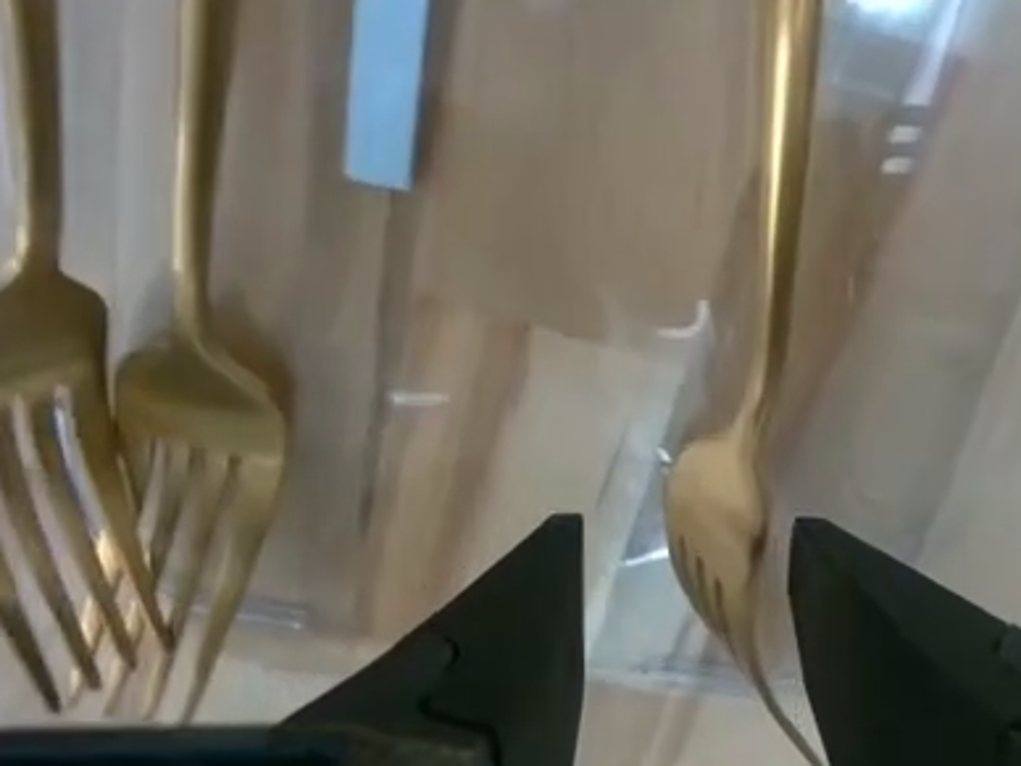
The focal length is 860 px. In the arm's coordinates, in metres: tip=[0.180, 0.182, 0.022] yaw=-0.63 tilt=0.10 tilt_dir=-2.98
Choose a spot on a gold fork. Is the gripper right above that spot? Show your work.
Gold fork: pixel (717, 493)
Spot straight below the gripper: (689, 447)
Gap right in the image ≈ 0.005 m
Gap up in the image ≈ -0.006 m
Image right, in the arm's axes = (cos(yaw), sin(yaw)) = (cos(-0.63), sin(-0.63)) = (0.808, -0.589)
Image up, in the arm's axes = (-sin(yaw), cos(yaw)) = (0.589, 0.808)
Move = gap right · image right + gap up · image up = 0.005 · (0.808, -0.589) + (-0.006) · (0.589, 0.808) = (0.001, -0.008) m
Goal = tip + move = (0.180, 0.182) + (0.001, -0.008) = (0.181, 0.174) m
Length of the move = √(0.001² + (-0.008)²) = 0.008 m
Lined up (within 0.02 m)? 0.008 < 0.02, so yes
